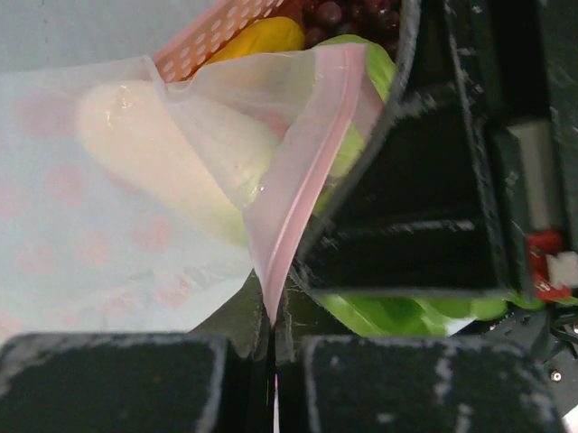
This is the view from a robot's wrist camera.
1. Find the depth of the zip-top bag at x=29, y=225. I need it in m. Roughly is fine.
0.29 m
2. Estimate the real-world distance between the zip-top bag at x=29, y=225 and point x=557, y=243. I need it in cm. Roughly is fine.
33 cm
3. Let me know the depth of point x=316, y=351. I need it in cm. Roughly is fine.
4 cm
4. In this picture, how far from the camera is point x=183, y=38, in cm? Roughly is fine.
24 cm
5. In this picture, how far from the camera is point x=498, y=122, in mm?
102 mm
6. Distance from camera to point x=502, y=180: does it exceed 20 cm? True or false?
false
